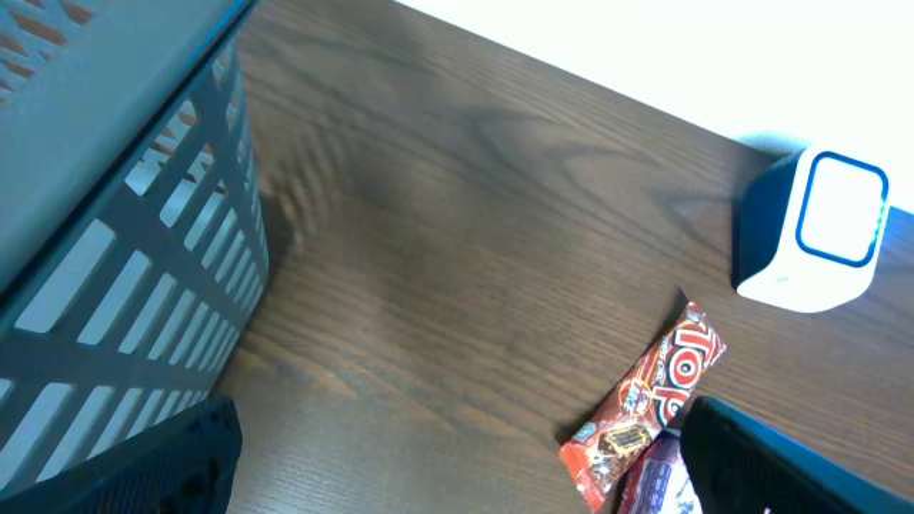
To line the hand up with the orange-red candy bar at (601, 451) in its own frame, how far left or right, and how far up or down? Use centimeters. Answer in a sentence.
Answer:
The alignment correction needed for the orange-red candy bar at (601, 451) in the gripper's frame is 10.1 centimeters to the right and 19.5 centimeters down.
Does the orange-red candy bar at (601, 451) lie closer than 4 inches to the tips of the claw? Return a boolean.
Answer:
False
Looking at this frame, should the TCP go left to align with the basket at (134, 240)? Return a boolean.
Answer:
True
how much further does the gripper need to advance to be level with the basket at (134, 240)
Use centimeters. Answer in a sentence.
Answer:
Measured along the approach axis, the fingertips are short of the basket at (134, 240) by 5.5 centimeters.
